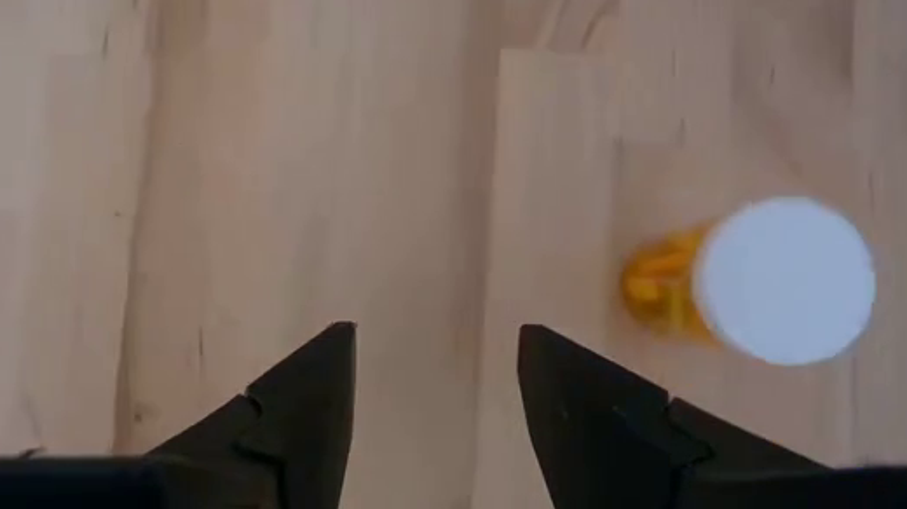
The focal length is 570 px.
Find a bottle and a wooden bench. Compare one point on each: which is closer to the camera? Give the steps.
Bottle: pixel (738, 279), depth ≈ 15.2 cm
Wooden bench: pixel (353, 145), depth ≈ 22.3 cm
Compare the depths: 15.2 < 22.3
Closer to the camera: bottle
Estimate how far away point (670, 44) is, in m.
0.224
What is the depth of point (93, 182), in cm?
22.3
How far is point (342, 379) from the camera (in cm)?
9.1
